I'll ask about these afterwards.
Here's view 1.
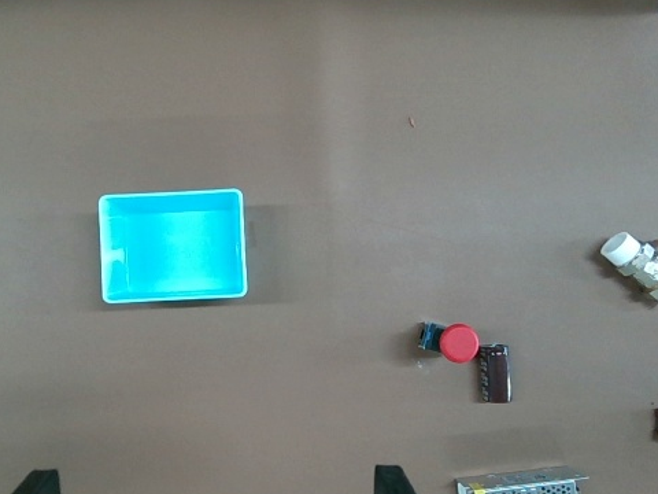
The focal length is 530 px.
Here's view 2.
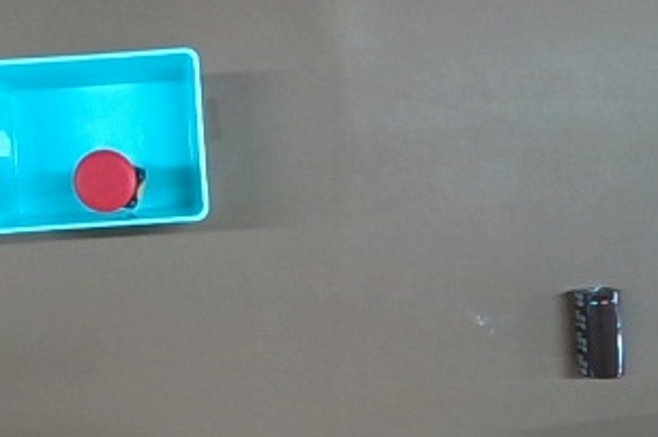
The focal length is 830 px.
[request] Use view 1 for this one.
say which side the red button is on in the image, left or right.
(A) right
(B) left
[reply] (A) right
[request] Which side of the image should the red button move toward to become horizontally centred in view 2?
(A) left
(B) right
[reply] (B) right
